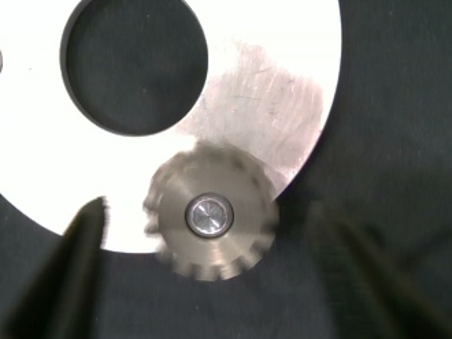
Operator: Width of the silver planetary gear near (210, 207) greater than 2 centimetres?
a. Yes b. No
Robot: a
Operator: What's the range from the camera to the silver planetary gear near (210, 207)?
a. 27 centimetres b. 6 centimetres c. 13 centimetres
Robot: c
